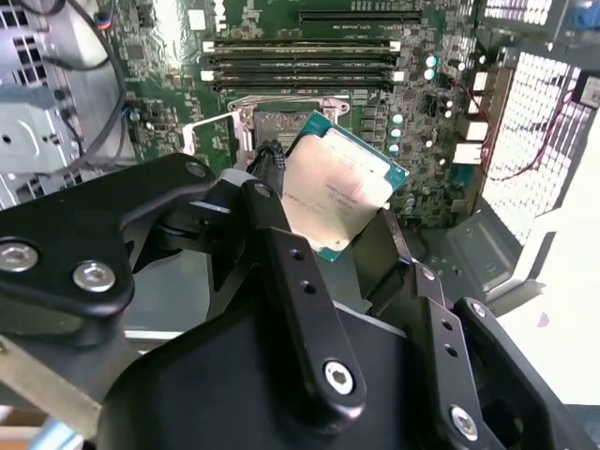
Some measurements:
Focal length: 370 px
[request] Does the surface at 416,52 appear deeper in the image than the surface at 218,154?
[reply] No
[request] Any idea how far the surface at 218,154 is from the cpu socket located at 273,122? Give it in cm.
[reply] 6.0 cm
[request] Need the closer of the cpu socket located at 273,122 and the surface at 345,314 to the camera.
[reply] The surface at 345,314
